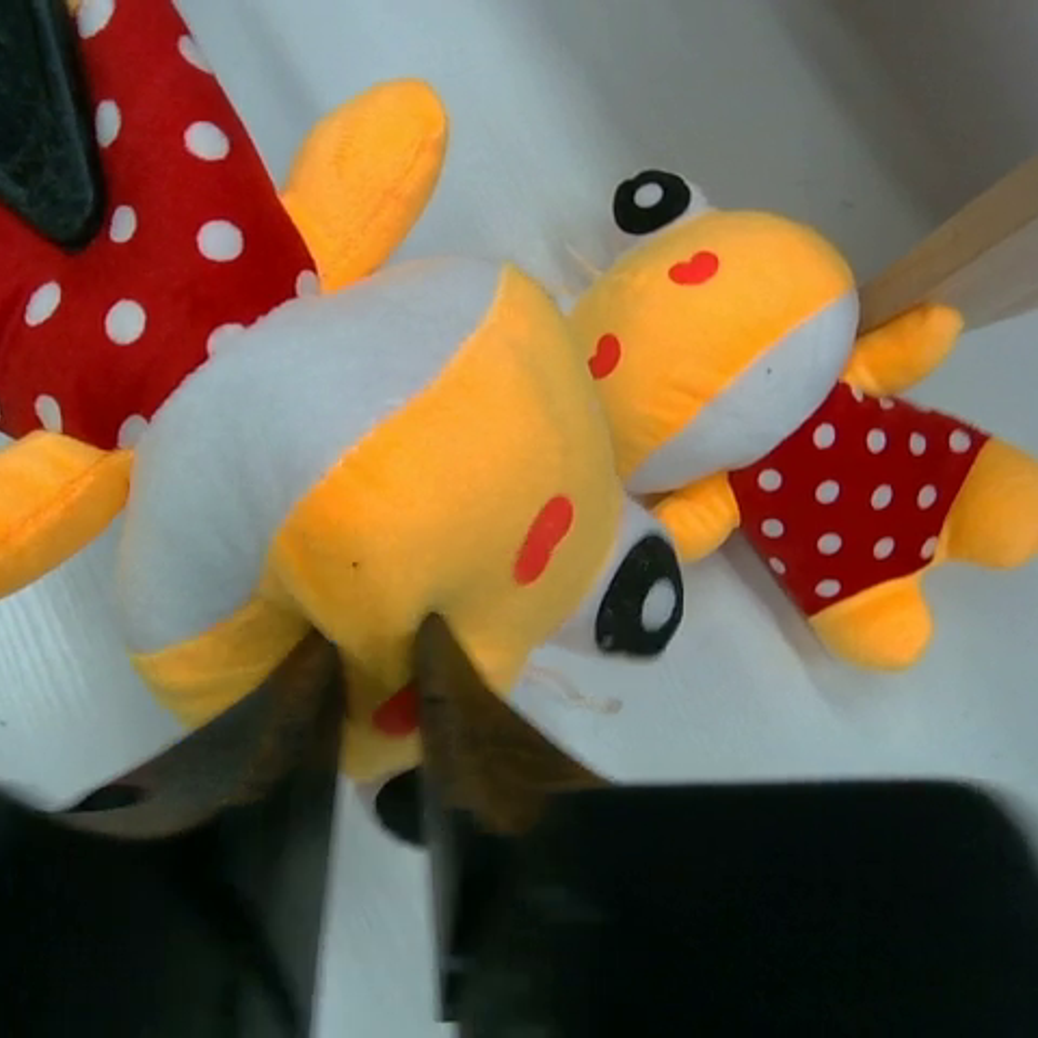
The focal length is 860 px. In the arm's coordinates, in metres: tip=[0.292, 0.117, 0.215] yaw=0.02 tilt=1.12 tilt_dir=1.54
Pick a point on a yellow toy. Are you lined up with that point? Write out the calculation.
Yellow toy: pixel (760, 416)
Going straight down, the gripper lands at: (380, 635)
Offset right in the picture ≈ 0.134 m
Offset up in the picture ≈ 0.086 m
Picture right, in the arm's axes = (cos(yaw), sin(yaw)) = (cos(0.02), sin(0.02)) = (1.000, 0.020)
Picture up, in the arm's axes = (-sin(yaw), cos(yaw)) = (-0.020, 1.000)
Move = offset right × picture right + offset up × picture up = 0.134 × (1.000, 0.020) + 0.086 × (-0.020, 1.000) = (0.132, 0.089) m
New position = tip + move = (0.292, 0.117) + (0.132, 0.089) = (0.424, 0.206) m
Distance to move = √(0.132² + 0.089²) = 0.159 m
Lined up (within 0.02 m)? 0.159 ≥ 0.02, so no
